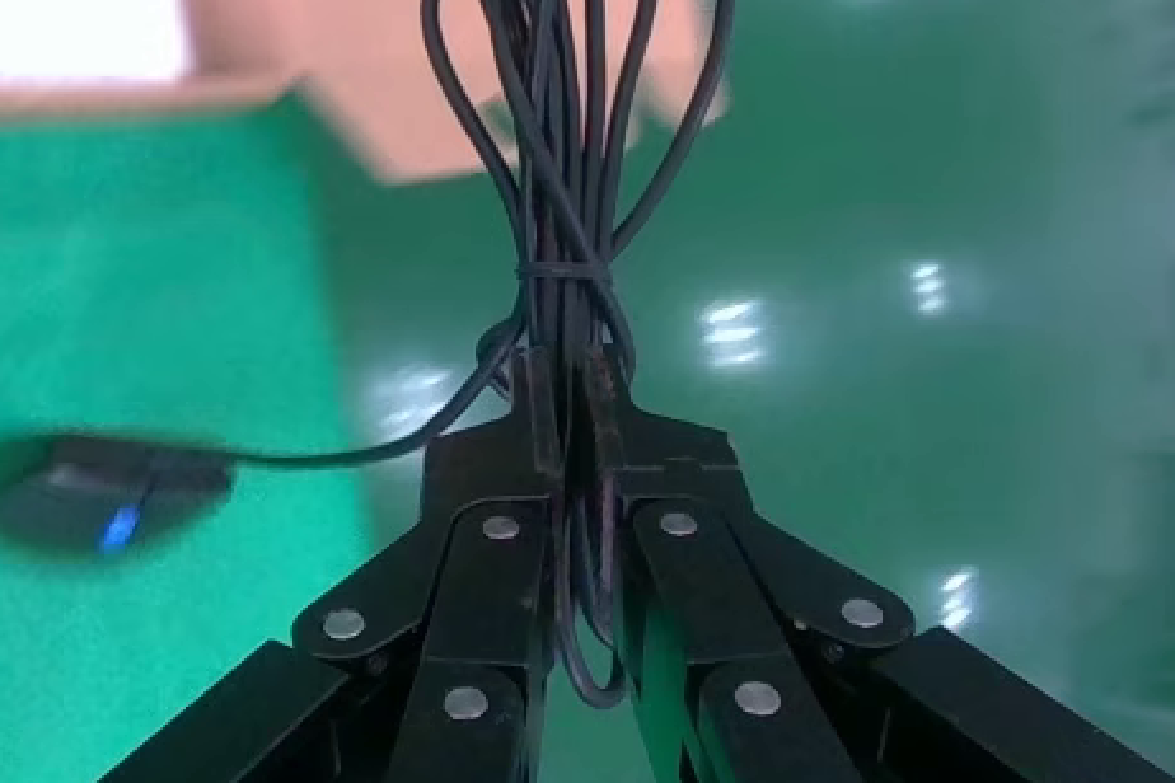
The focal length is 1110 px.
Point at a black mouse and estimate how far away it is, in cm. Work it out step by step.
Pixel: (75, 494)
Edge pixels: (93, 555), (101, 436)
Apparent size = √((101 - 93)² + (555 - 436)²) = 119 px
Physical size ≈ 4.4 cm
Depth = focal length × physical size / apparent size = 1110 × 4.4 / 119 = 41.0 cm
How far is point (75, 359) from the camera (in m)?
0.40
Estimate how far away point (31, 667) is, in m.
0.38
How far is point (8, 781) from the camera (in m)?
0.38
